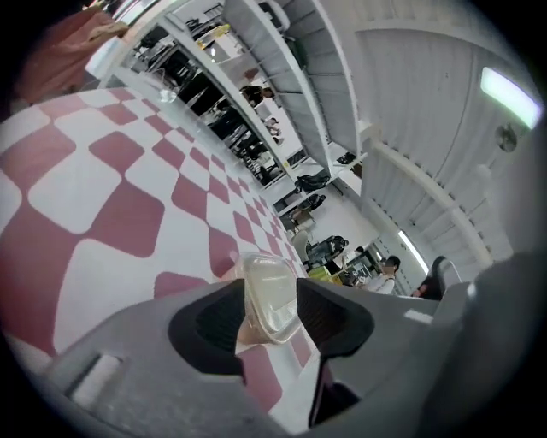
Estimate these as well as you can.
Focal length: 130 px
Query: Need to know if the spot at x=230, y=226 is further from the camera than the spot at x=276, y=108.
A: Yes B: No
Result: B
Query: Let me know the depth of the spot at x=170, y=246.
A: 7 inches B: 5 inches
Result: B
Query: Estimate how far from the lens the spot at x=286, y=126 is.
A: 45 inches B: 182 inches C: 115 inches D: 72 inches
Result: B
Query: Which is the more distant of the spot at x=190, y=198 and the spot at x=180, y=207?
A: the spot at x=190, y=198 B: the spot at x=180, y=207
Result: A
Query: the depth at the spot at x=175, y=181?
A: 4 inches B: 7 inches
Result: B
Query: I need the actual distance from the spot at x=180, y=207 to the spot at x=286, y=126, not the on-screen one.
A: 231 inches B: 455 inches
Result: A
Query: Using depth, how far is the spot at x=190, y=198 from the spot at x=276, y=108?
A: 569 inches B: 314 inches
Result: B
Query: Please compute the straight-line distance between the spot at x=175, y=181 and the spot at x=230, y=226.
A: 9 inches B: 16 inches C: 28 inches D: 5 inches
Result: D
